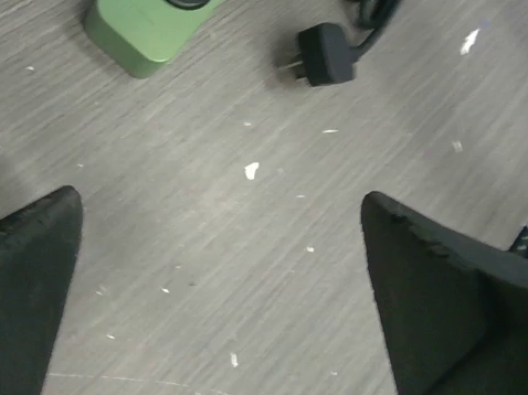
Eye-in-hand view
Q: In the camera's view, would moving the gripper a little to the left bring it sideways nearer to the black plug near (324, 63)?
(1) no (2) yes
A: 1
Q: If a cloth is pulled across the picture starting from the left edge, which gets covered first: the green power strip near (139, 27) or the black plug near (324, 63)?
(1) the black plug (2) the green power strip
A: 2
